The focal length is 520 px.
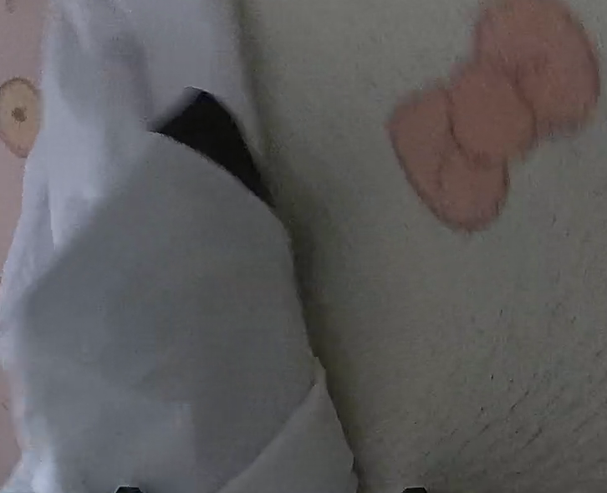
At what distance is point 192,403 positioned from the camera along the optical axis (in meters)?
0.12

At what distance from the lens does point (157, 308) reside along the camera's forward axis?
0.12m

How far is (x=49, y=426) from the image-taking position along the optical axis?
0.374ft

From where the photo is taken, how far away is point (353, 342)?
14.4cm

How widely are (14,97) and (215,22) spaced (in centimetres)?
26.9

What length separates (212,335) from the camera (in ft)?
0.40

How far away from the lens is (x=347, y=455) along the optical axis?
5.39 inches

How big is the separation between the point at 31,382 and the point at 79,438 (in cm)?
1.9

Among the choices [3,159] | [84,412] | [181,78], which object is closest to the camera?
[84,412]

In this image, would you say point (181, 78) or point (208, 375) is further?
point (181, 78)

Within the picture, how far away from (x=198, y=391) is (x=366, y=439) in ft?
0.18

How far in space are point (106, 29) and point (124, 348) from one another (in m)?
0.14

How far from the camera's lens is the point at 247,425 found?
0.397ft

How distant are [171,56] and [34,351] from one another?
0.12m

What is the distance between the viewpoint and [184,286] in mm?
119

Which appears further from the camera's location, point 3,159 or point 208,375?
point 3,159

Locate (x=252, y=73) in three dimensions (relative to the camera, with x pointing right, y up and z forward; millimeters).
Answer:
(-16, 60, 170)

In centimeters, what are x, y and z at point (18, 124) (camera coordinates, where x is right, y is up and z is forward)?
(-21.9, 10.6, 35.5)

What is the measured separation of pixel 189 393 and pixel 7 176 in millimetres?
354

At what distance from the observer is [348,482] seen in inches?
5.34

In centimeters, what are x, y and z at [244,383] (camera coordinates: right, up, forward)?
(-1.4, -3.3, 12.3)

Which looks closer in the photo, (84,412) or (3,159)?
(84,412)

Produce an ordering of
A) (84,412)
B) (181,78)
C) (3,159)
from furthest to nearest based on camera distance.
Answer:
(3,159)
(181,78)
(84,412)
